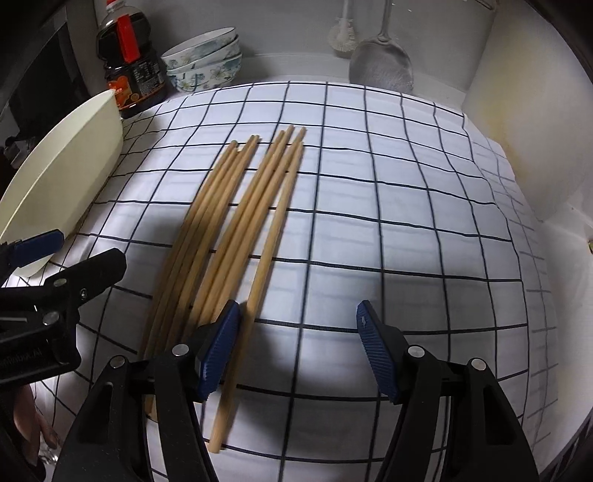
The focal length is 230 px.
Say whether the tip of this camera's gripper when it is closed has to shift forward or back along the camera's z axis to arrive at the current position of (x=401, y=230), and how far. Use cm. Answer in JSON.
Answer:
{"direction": "forward", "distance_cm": 2.2}

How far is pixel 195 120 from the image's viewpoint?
8.76 inches

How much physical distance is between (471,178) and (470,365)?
0.671ft

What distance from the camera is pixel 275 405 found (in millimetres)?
100

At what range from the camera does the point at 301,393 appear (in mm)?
104

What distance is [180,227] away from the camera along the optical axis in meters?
0.152

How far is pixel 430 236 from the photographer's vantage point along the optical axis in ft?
0.489

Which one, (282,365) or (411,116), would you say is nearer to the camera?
(282,365)

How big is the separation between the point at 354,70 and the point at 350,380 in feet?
1.107

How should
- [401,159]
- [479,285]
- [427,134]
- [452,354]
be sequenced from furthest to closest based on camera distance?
[427,134]
[401,159]
[479,285]
[452,354]

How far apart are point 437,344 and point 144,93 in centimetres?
48.5

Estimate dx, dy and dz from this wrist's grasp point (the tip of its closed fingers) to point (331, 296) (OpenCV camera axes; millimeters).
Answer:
(18, -12, 1)

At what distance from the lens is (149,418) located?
8.8cm

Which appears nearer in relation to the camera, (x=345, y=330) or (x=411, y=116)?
(x=345, y=330)

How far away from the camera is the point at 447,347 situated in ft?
0.366

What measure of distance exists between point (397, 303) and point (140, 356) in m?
0.163

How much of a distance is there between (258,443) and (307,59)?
46.6 cm

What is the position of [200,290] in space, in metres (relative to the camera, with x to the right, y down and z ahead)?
(-0.058, 0.022, 0.126)

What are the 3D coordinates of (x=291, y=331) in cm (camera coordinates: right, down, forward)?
(-0.3, 4.3, 12.0)

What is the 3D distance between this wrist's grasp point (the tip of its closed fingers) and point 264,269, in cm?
3.4

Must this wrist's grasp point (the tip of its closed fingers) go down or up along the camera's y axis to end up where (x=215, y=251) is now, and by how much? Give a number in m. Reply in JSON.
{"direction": "up", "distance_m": 0.037}

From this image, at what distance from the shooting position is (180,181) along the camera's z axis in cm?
17.5

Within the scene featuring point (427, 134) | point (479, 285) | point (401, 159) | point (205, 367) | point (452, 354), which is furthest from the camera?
point (427, 134)

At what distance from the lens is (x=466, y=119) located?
20.5cm

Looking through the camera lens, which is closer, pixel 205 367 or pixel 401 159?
pixel 205 367

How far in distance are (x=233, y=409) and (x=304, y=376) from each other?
4.4 centimetres

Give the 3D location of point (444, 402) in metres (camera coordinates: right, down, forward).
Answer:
(0.089, 0.091, 0.094)
